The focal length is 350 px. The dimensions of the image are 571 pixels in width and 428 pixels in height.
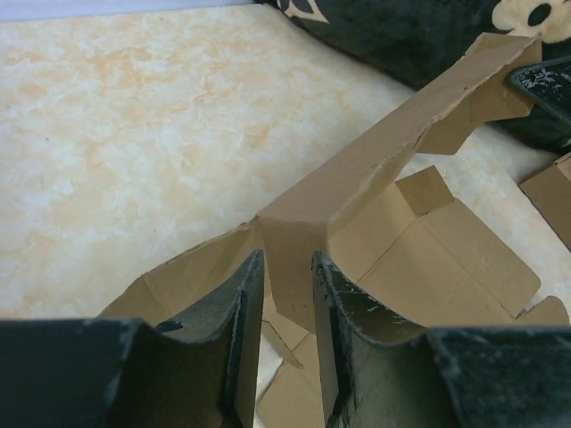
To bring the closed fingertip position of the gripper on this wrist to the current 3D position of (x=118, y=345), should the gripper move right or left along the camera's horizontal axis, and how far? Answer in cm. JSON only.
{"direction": "left", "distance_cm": 1.7}

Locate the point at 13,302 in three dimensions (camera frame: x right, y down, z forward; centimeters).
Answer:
(-24.8, 7.9, 30.9)

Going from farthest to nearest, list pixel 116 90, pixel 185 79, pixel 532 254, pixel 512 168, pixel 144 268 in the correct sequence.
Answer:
pixel 512 168 > pixel 532 254 > pixel 185 79 > pixel 116 90 > pixel 144 268

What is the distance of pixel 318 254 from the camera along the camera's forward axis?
13.9 centimetres

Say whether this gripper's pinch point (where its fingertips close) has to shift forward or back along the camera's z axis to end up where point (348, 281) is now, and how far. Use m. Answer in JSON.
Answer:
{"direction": "back", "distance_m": 0.041}

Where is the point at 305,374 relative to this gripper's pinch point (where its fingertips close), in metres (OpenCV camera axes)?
(0.014, 0.141, 0.196)

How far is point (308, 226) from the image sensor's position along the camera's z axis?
157 mm

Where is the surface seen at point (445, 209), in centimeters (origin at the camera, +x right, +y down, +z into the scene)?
(21.6, -0.8, 48.1)

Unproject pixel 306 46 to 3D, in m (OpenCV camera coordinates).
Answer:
(0.027, -0.273, 0.564)

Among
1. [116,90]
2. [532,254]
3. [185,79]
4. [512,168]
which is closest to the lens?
[116,90]

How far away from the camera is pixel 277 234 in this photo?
6.76 inches

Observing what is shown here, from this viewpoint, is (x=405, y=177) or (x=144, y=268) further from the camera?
(x=405, y=177)

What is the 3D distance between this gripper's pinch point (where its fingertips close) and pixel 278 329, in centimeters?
22.3

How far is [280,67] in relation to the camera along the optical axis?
52.8cm

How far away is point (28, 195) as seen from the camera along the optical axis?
352mm

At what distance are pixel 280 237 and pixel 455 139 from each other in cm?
26.0

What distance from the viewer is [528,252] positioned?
19.86 inches

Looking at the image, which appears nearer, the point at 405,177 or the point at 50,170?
the point at 50,170

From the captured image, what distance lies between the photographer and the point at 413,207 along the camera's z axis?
468mm

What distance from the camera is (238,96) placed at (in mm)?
481

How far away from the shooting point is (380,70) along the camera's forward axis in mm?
588

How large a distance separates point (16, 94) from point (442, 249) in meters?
0.548

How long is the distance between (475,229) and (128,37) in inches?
21.66

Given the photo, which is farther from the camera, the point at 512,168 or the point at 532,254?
the point at 512,168

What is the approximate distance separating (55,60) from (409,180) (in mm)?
477

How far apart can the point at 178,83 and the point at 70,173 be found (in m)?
0.183

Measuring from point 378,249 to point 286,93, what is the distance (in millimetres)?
260
